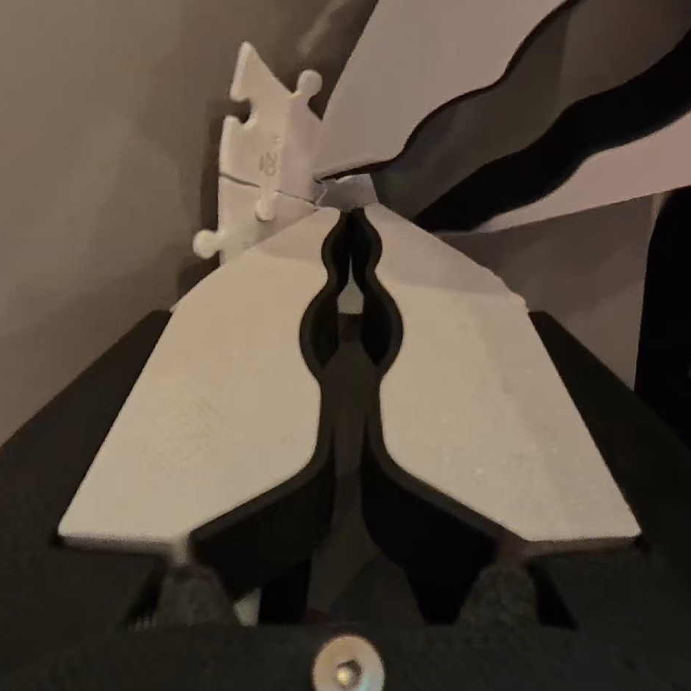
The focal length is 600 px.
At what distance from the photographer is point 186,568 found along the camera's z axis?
64 millimetres

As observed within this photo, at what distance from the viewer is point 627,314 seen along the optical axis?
0.753ft

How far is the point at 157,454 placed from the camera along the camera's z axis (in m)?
0.07

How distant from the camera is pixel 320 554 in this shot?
17.0 centimetres

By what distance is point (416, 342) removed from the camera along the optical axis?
0.294 feet

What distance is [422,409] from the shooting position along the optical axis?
8.0cm

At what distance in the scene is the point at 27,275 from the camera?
4.38 inches

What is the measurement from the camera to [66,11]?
10.2cm

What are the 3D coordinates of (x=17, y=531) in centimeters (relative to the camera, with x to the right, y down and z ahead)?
(-3.5, 1.9, 6.8)

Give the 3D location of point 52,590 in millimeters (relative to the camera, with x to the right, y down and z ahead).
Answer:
(-29, 23, 63)

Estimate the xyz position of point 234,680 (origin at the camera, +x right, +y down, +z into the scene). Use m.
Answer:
(-0.009, 0.026, 0.053)

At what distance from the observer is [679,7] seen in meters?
0.20
